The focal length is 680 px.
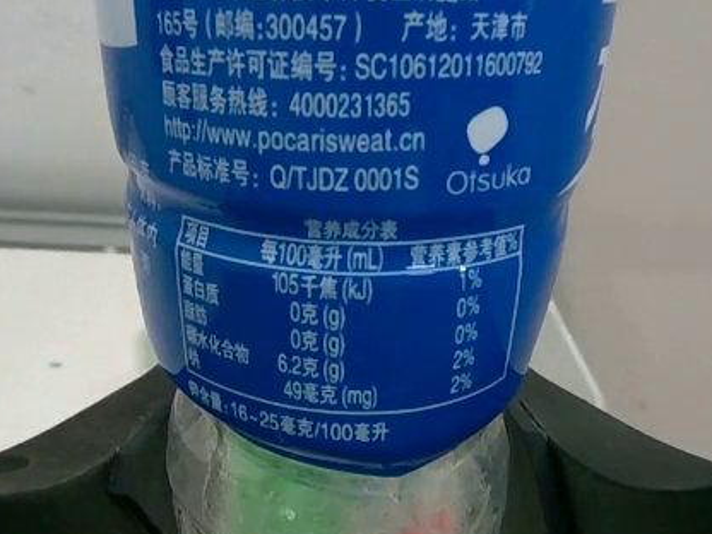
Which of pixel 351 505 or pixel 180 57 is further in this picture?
pixel 351 505

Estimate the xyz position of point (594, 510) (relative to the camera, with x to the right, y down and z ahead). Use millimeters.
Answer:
(23, 24, 66)

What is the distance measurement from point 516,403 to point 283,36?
2.46 inches

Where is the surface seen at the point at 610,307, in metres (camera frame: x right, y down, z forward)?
(0.208, 0.033, 0.553)

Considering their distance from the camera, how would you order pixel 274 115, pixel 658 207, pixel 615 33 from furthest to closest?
1. pixel 615 33
2. pixel 658 207
3. pixel 274 115

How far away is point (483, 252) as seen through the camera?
72 mm

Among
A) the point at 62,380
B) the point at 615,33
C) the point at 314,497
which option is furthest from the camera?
the point at 62,380

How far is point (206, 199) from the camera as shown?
71 millimetres

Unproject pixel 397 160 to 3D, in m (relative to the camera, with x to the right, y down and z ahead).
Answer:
(0.004, -0.010, 0.065)

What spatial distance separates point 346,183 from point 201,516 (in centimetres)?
6.0

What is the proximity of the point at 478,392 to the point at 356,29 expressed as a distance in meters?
0.045

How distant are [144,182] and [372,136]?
2.9 centimetres

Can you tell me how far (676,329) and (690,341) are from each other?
0.016 meters

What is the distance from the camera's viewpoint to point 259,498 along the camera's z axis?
9.0 cm

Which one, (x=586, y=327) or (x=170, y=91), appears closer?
(x=170, y=91)

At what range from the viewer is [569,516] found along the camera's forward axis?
0.242ft

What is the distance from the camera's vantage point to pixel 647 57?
49.8 cm

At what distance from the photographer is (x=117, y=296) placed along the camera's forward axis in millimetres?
647

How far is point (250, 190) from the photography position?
0.068 meters

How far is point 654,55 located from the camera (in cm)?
48.6

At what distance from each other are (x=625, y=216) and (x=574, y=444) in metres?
0.488

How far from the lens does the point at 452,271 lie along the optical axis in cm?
7.2

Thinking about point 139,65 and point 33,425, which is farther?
point 33,425
